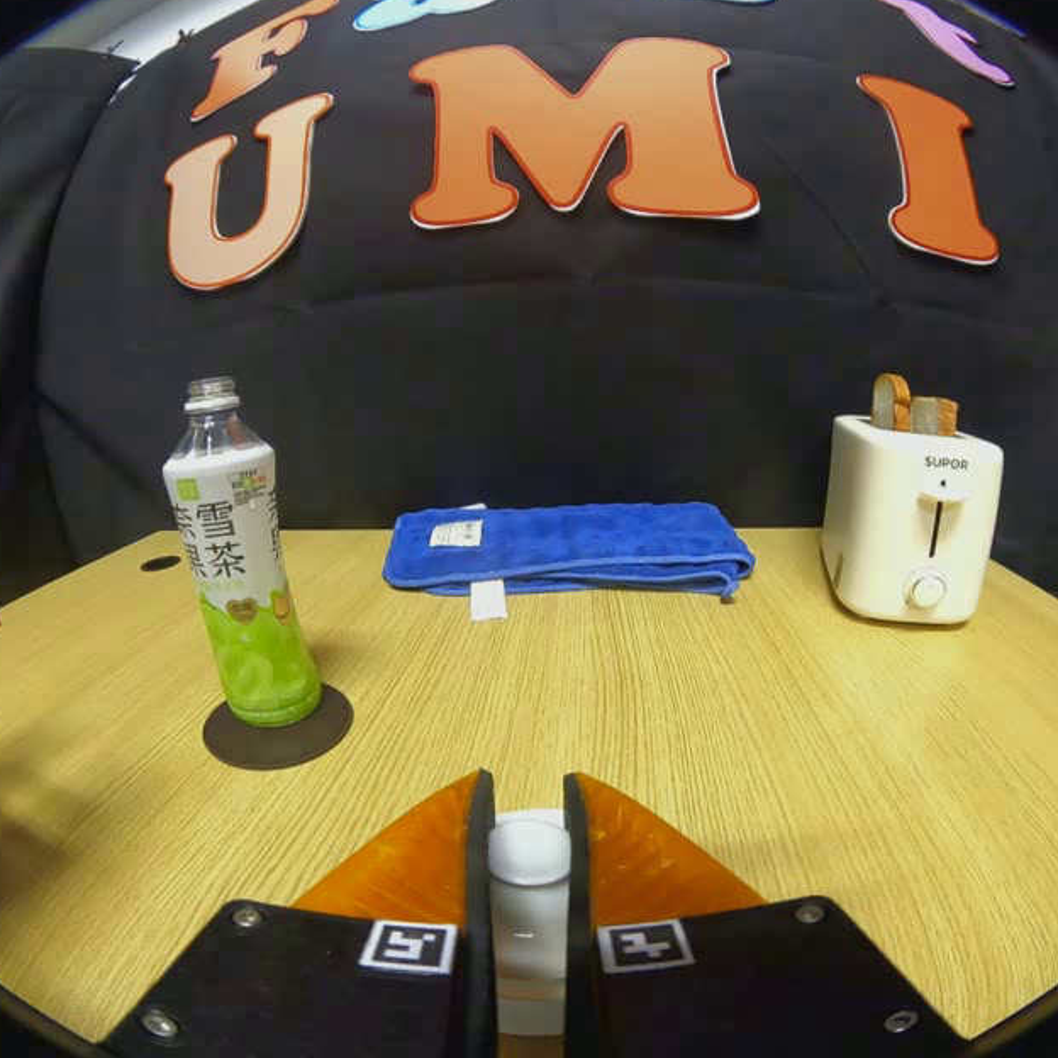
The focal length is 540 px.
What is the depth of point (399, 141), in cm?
48.5
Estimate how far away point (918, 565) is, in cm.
34.6
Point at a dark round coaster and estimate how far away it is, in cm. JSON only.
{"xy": [241, 745], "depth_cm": 27.4}
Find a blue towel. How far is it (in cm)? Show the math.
Pixel: (565, 545)
Edges: (391, 546), (748, 550)
Size in the image = sqrt((748 - 391)^2 + (550 - 546)^2) = 357 px
Real size: about 38.7 cm
Depth = focal length * real size / size in the image = 540 * 38.7 / 357 = 58.5 cm
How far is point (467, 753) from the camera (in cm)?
27.6
